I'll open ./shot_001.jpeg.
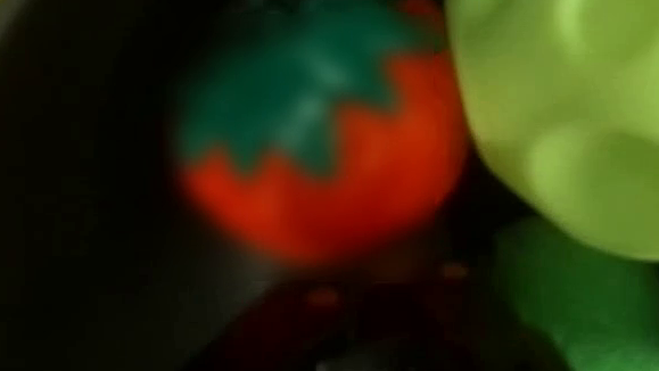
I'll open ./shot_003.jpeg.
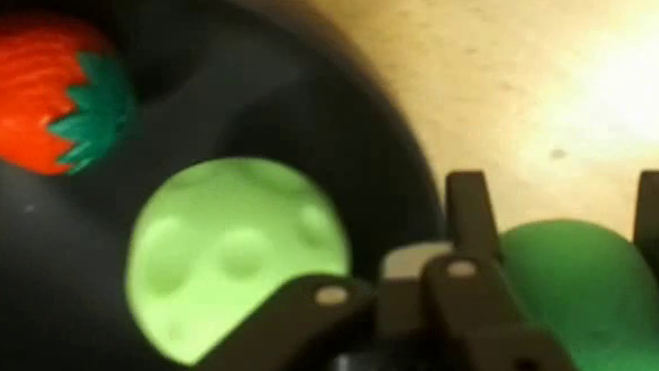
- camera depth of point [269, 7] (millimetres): 186
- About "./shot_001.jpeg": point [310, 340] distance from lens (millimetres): 111
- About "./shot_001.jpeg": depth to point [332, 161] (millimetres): 116
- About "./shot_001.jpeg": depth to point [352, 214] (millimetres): 121
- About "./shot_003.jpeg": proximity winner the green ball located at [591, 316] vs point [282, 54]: green ball located at [591, 316]
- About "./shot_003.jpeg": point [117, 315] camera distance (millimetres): 294
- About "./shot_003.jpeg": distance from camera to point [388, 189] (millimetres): 253
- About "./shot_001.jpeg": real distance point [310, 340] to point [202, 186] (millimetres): 29
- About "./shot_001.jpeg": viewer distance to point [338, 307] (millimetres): 119
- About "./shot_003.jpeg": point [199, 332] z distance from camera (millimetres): 228
